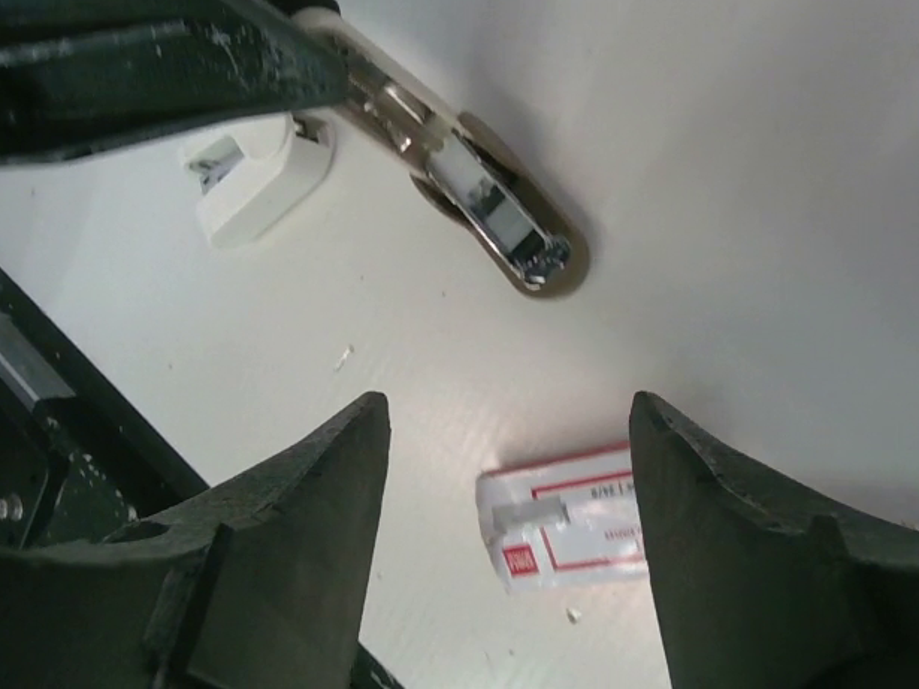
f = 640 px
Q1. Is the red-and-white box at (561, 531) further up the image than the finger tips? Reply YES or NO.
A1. NO.

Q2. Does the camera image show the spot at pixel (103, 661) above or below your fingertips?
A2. Below.

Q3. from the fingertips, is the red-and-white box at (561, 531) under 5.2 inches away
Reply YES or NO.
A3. YES.

